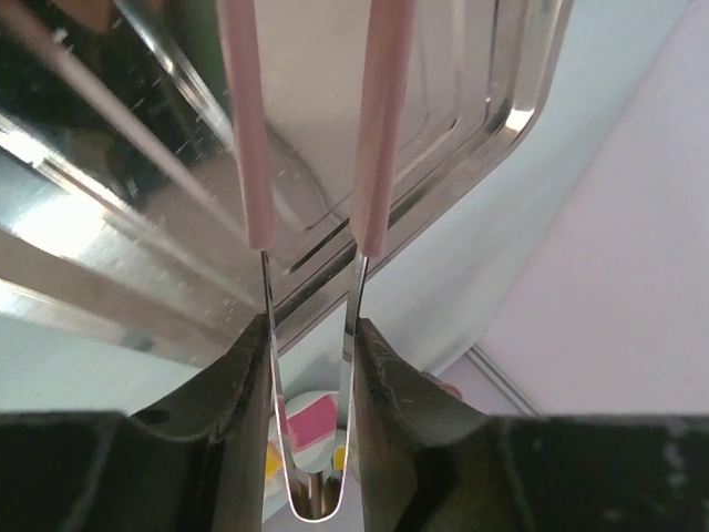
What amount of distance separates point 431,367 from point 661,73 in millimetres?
590

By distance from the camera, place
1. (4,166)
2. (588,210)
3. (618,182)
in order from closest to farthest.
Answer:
1. (4,166)
2. (618,182)
3. (588,210)

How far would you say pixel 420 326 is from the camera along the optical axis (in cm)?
58.1

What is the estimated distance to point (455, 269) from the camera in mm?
502

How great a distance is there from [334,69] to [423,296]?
0.343 m

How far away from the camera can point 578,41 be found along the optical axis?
12.06 inches

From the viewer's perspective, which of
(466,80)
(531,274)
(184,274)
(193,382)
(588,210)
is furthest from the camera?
(531,274)

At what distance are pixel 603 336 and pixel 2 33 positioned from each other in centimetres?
78.4

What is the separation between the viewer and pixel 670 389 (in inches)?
26.83

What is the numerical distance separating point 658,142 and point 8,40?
534 millimetres

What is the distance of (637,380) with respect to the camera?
728 millimetres

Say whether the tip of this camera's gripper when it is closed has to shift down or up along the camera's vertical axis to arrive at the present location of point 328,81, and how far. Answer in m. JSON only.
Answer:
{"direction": "up", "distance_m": 0.087}

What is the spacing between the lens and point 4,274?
133 millimetres

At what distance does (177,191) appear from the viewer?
0.541 ft

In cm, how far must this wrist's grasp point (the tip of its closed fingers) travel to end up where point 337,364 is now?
31.5

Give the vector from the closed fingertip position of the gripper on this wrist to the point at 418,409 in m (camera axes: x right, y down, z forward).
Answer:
(0.022, 0.005, -0.072)

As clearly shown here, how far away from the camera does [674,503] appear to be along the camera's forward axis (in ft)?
0.105

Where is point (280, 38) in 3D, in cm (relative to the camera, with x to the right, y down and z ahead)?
(-2.4, -7.2, 15.0)

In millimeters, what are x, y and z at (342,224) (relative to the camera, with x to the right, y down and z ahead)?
(-7, -23, 265)

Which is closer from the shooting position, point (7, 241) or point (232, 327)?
point (7, 241)

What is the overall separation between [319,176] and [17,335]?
13.5 cm

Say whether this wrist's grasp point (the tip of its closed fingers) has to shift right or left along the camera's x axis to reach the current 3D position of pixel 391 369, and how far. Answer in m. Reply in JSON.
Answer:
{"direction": "right", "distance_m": 0.020}

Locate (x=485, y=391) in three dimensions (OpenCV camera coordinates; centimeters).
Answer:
(29.4, 28.4, 109.3)

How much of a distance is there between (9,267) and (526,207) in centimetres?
47.5

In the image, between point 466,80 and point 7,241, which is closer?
point 7,241

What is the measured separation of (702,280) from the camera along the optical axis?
0.535 meters
